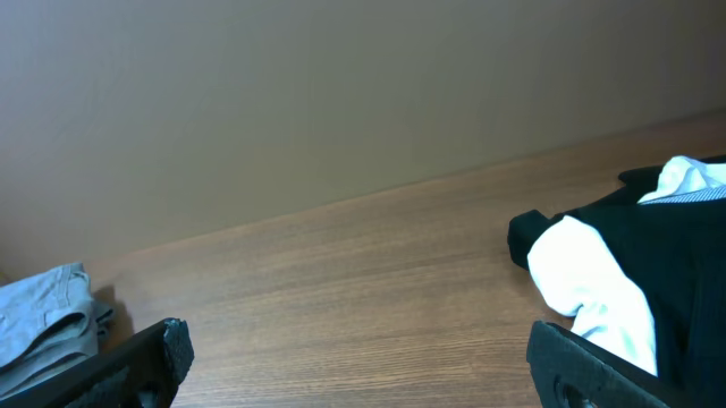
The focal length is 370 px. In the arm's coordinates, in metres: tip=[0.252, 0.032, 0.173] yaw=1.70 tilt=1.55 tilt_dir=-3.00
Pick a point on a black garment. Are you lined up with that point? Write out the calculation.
Black garment: at (664, 238)
Where the gripper would land if lowered straight down: below the image
Gap right in the image ≈ 0.224 m
Gap up in the image ≈ 0.208 m
Image right, in the arm's axes = (cos(yaw), sin(yaw)) = (cos(1.70), sin(1.70)) = (-0.129, 0.992)
Image up, in the arm's axes = (-sin(yaw), cos(yaw)) = (-0.992, -0.129)
Move = gap right × image right + gap up × image up = 0.224 × (-0.129, 0.992) + 0.208 × (-0.992, -0.129) = (-0.235, 0.195) m
Target = tip + move = (0.252, 0.032) + (-0.235, 0.195) = (0.017, 0.227) m
Length of the move = √((-0.235)² + 0.195²) = 0.305 m
Lined up (within 0.02 m)? 0.305 ≥ 0.02, so no
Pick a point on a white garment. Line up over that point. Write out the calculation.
White garment: at (588, 290)
Where the gripper would land if lowered straight down: below the image
Gap right in the image ≈ 0.133 m
Gap up in the image ≈ 0.157 m
Image right, in the arm's axes = (cos(yaw), sin(yaw)) = (cos(1.70), sin(1.70)) = (-0.129, 0.992)
Image up, in the arm's axes = (-sin(yaw), cos(yaw)) = (-0.992, -0.129)
Move = gap right × image right + gap up × image up = 0.133 × (-0.129, 0.992) + 0.157 × (-0.992, -0.129) = (-0.173, 0.112) m
Target = tip + move = (0.252, 0.032) + (-0.173, 0.112) = (0.079, 0.144) m
Length of the move = √((-0.173)² + 0.112²) = 0.206 m
Lined up to begin with (within 0.02 m)? 0.206 ≥ 0.02, so no
